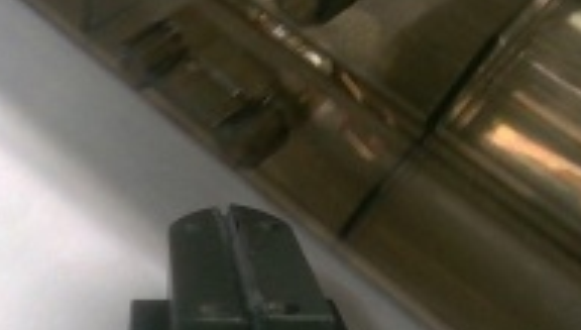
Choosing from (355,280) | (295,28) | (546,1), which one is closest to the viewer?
(546,1)

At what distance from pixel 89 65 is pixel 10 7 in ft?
0.082

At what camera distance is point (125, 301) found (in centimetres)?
11.4

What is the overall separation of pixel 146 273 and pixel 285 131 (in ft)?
0.121

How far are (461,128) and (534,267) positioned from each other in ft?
0.087

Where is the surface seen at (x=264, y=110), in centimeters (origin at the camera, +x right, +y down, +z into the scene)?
(-0.5, -1.0, 12.5)

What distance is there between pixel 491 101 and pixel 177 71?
0.060 m

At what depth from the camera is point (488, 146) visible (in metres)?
0.105

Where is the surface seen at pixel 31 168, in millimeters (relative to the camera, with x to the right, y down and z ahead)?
(-51, 0, 124)

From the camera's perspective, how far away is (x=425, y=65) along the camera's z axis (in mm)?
103

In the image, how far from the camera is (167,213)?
0.128 m

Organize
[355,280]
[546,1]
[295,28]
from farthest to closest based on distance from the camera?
[355,280] > [295,28] > [546,1]

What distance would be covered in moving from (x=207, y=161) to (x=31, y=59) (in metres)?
0.046

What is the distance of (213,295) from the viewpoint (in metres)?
0.077

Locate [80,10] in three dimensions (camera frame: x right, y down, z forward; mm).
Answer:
(-45, -33, 140)

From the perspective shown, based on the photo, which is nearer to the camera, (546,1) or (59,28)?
(546,1)

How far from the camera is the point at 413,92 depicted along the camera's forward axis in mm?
106

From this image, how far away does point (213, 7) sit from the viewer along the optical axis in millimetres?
119

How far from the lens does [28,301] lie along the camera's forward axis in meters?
0.108

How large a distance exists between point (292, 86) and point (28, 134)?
0.179 feet

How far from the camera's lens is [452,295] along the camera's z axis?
0.126 metres

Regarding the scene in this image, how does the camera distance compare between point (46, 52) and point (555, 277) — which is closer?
point (555, 277)

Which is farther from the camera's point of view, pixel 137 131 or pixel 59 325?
pixel 137 131
